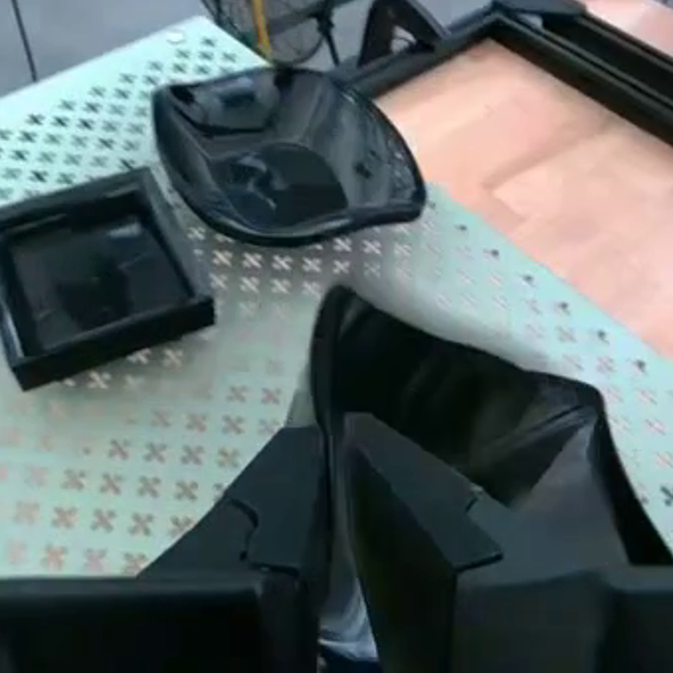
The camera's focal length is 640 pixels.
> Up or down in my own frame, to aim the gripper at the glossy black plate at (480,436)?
In the end effector's frame, the vertical direction toward the glossy black plate at (480,436) is down.
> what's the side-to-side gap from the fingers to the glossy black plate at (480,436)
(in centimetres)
The left/right displacement of the glossy black plate at (480,436) relative to the tool tip is 5.5 centimetres to the right.
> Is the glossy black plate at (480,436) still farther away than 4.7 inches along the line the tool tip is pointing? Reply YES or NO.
NO
